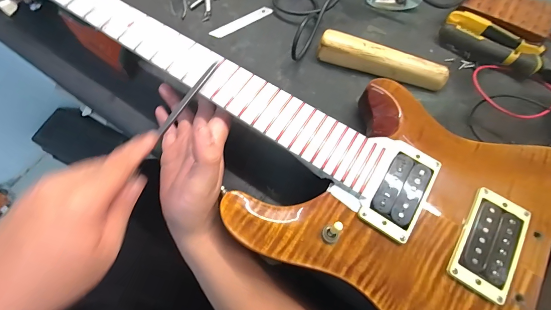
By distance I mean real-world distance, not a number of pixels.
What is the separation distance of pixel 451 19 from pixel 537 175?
24.8 cm

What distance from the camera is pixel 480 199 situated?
27.4cm

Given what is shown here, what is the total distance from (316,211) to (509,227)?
17.2 centimetres

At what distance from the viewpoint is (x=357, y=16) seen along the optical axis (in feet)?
1.45

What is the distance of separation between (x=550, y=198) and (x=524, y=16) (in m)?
0.28

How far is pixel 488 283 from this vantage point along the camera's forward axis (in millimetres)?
248

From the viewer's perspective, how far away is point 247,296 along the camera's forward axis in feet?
0.96

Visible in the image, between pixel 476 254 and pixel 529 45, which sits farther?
pixel 529 45

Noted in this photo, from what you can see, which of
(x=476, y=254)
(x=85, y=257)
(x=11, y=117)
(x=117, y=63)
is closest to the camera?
(x=85, y=257)

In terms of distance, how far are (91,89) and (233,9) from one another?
0.24 metres

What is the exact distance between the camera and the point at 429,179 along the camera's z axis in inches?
10.93

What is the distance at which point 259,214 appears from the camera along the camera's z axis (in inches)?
10.64

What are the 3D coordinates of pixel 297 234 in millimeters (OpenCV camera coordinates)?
(20, 73, 262)

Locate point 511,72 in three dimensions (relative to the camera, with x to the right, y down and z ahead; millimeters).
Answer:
(326, -114, 408)

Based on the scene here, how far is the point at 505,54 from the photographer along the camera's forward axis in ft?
1.29

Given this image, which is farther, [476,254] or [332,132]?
[332,132]

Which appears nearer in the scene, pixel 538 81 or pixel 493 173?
pixel 493 173

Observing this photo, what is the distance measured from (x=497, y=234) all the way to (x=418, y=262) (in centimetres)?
7.4

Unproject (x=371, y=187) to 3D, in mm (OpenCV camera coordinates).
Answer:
(91, 31, 274)

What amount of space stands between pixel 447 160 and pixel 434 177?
0.098ft

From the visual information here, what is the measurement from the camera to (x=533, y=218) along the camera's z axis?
0.902 feet

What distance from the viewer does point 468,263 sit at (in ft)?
0.83

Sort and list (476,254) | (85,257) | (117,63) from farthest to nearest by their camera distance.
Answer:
(117,63), (476,254), (85,257)
